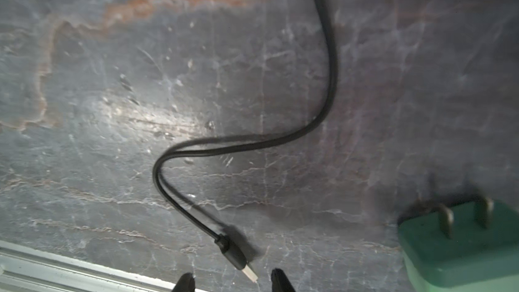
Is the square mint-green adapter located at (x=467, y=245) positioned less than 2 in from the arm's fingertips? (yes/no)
no
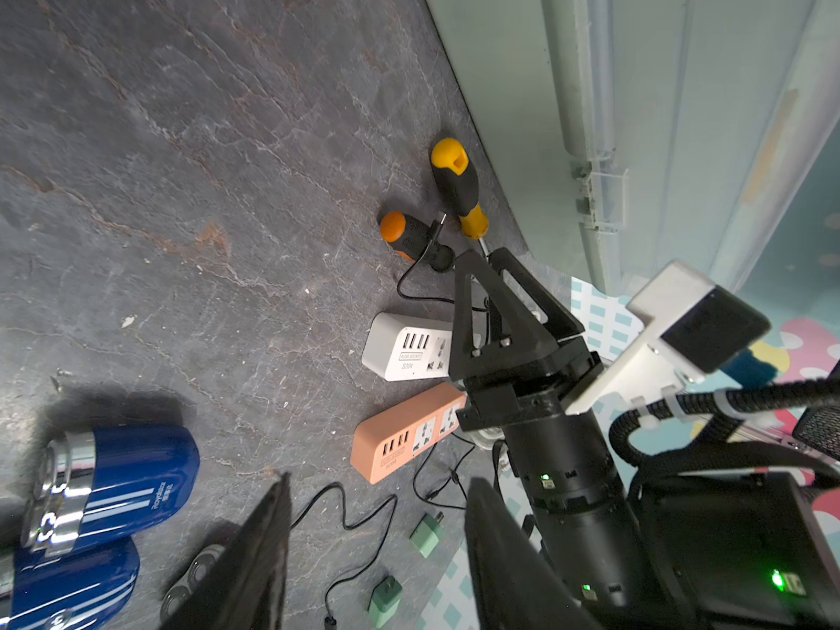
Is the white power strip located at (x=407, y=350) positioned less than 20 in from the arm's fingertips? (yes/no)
yes
